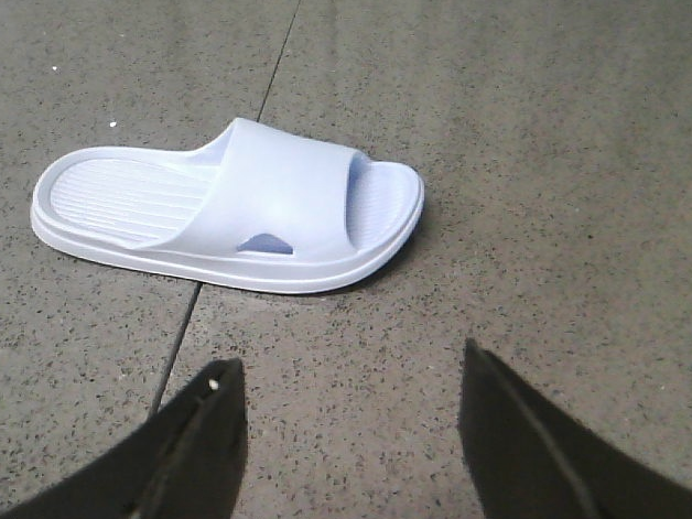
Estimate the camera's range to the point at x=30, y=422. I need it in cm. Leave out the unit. 26.1
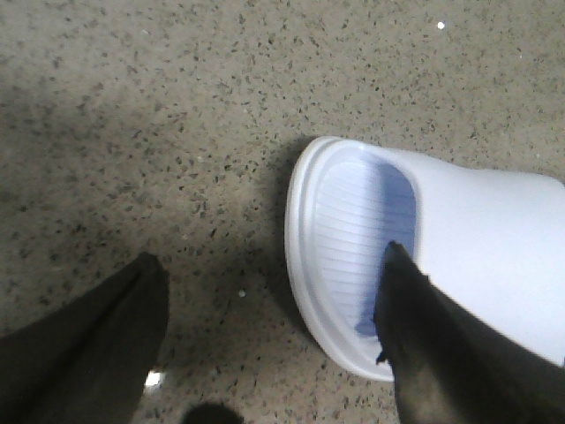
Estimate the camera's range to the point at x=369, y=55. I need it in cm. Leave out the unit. 23.2
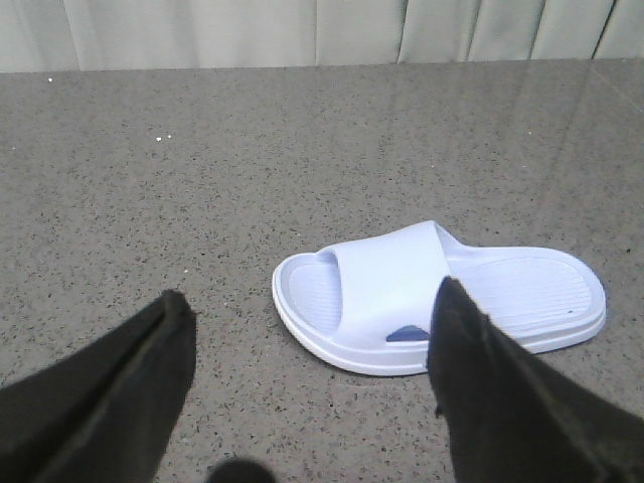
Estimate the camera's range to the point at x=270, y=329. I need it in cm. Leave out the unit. 35.2
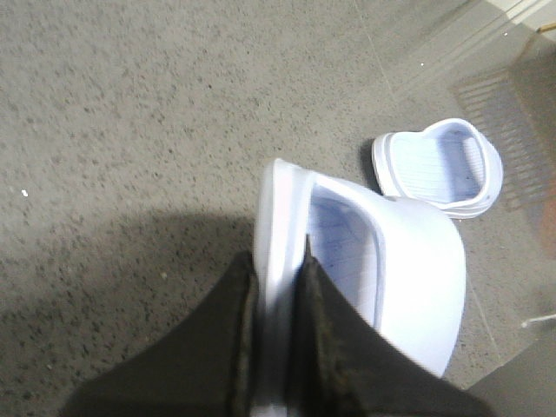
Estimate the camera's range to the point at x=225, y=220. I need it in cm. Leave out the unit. 28.3
